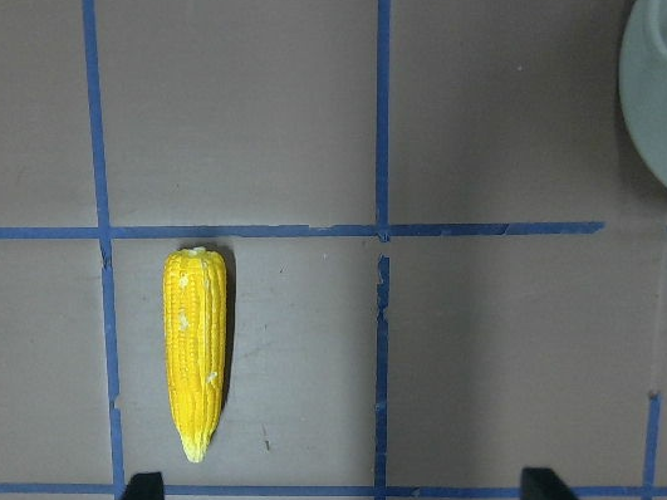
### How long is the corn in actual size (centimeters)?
Approximately 18.7cm.

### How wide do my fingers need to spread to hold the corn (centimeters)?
Approximately 4.8cm.

